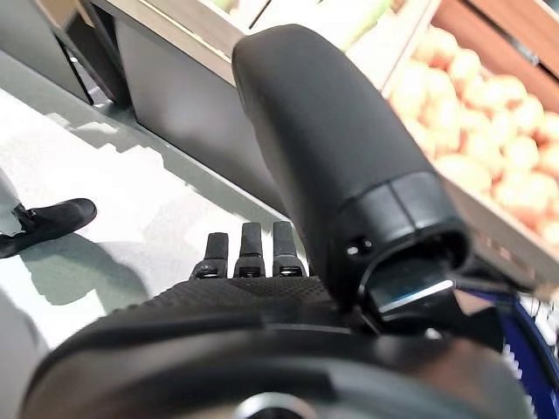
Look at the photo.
Is the surface at (140,296) nearer to the camera than the surface at (488,94), or the other way round? Answer in a sentence. The surface at (488,94) is nearer.
Give the depth of the surface at (501,285) relative to the camera. Tell me briefly. Somewhere near 49.6 centimeters.
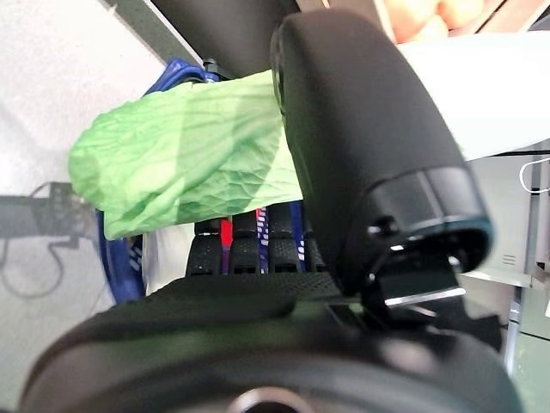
Is the surface at (89,182) nearer to the camera than the surface at (432,295), or the other way round? Answer in a sentence. The surface at (432,295) is nearer.
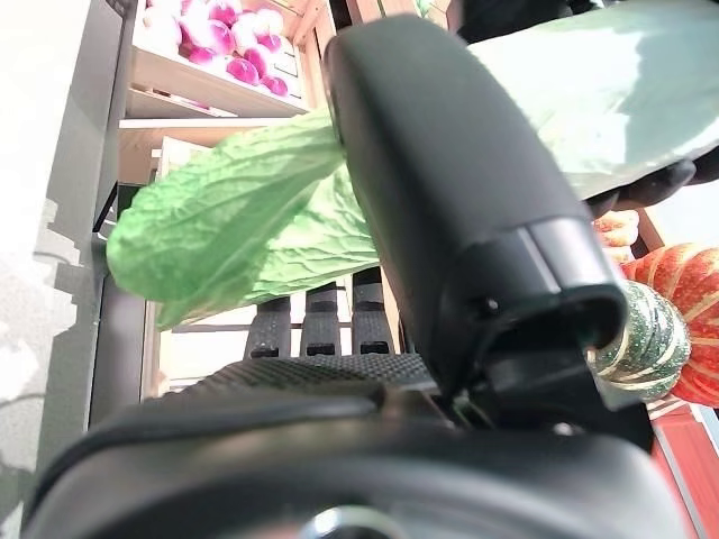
Is the surface at (209,36) nearer to the camera than the surface at (97,175), or the other way round? Answer in a sentence. The surface at (209,36) is nearer.
